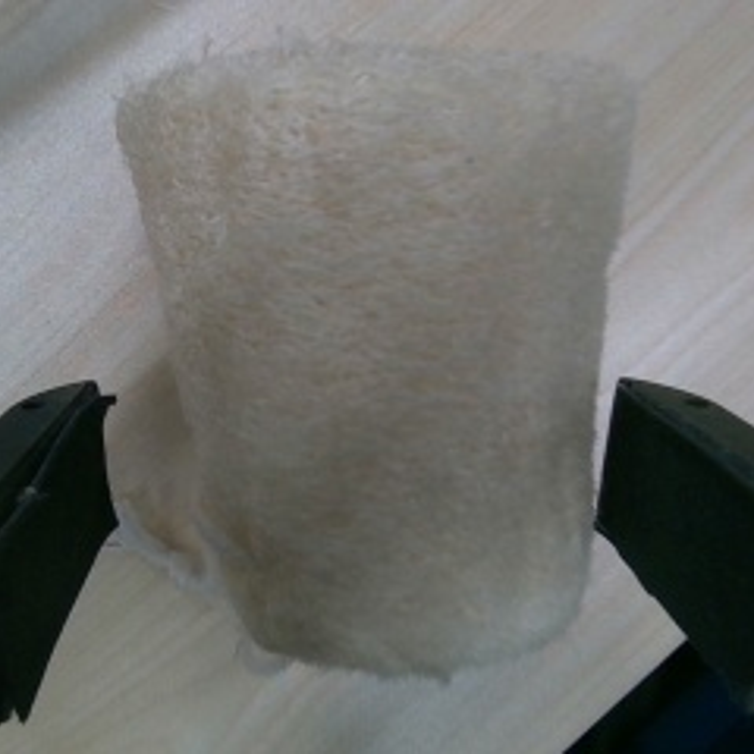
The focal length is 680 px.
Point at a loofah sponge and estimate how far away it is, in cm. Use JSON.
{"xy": [378, 183], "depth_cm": 6.6}
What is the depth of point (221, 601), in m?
0.138
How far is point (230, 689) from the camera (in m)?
0.141
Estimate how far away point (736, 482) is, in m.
0.071
